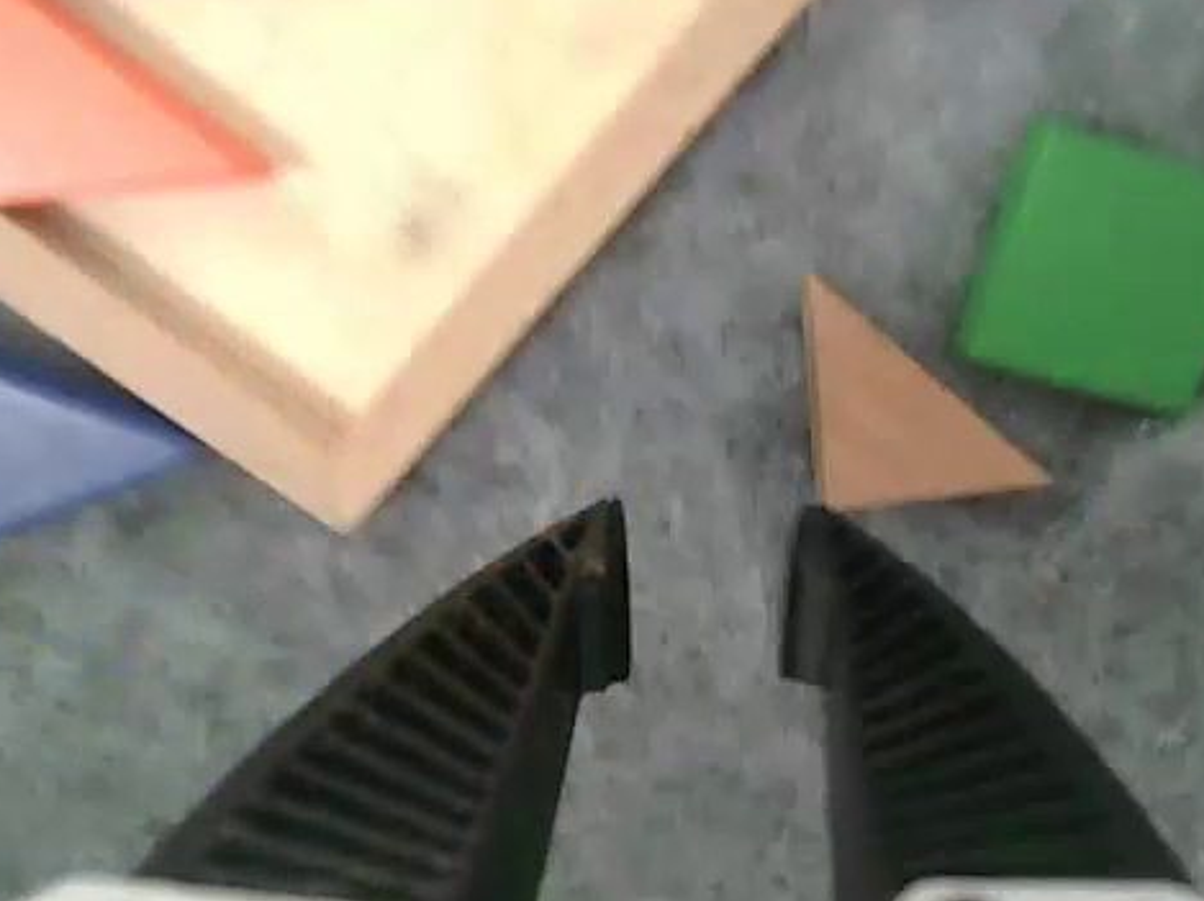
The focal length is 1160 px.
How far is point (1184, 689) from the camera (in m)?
0.191
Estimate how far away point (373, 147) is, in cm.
16.0
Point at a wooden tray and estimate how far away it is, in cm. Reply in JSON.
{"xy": [468, 73], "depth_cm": 15.9}
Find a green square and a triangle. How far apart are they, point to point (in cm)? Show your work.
Green square: pixel (1105, 286), depth ≈ 16.4 cm
Triangle: pixel (894, 440), depth ≈ 17.1 cm
Difference in the image plane ≈ 3.6 cm
Depth difference = 17.1 - 16.4 = 0.7 cm
Total distance = √(difference in the image plane² + depth difference²) = √(3.6² + 0.7²) = 3.7 cm
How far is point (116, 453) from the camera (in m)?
0.159
